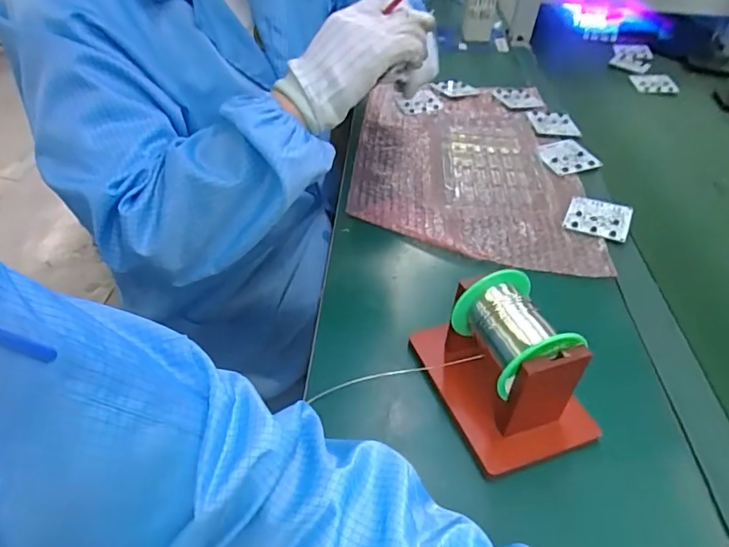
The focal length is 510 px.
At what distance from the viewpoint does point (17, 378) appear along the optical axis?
197 millimetres

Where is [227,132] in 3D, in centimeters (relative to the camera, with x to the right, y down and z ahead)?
(-12.3, -12.6, 44.8)

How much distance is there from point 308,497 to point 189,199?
0.893 feet

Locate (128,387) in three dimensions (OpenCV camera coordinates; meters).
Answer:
(-0.114, 0.055, 0.240)

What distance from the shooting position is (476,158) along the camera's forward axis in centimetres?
70.8

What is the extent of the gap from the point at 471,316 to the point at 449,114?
485 millimetres

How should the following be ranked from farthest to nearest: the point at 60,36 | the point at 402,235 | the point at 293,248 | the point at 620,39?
the point at 620,39 → the point at 293,248 → the point at 402,235 → the point at 60,36

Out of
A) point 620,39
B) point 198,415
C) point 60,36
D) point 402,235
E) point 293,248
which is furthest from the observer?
point 620,39

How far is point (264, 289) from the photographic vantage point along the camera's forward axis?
70.6 cm

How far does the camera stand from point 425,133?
29.82 inches

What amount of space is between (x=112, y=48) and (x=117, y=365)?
330mm

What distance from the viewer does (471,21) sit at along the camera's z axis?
106.5 centimetres

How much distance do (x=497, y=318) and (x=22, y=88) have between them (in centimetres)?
46.0

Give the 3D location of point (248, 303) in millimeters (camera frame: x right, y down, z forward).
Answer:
(-165, 43, 709)

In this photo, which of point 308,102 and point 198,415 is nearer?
point 198,415

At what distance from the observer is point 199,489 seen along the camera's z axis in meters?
0.255

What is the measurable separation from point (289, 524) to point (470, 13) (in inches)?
41.80

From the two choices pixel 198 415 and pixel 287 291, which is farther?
pixel 287 291

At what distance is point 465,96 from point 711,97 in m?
0.468

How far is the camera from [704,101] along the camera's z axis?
95.1 centimetres

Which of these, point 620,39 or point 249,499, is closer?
point 249,499

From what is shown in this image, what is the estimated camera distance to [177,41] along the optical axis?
1.648ft

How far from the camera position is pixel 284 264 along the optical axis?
2.332ft
